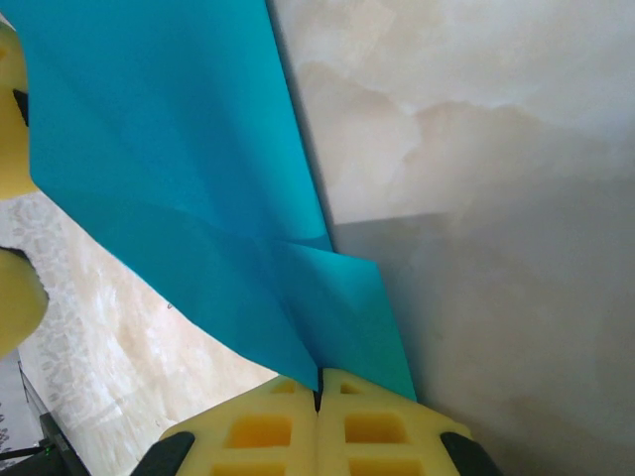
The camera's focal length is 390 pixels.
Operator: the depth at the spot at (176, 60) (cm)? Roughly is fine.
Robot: ~8 cm
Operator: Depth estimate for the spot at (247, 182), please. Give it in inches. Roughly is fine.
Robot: ~3 in
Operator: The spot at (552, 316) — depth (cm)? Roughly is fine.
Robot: ~6 cm
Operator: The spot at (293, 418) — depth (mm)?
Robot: ~69 mm
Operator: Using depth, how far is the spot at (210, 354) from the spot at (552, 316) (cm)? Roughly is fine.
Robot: ~11 cm
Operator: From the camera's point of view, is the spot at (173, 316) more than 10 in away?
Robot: no
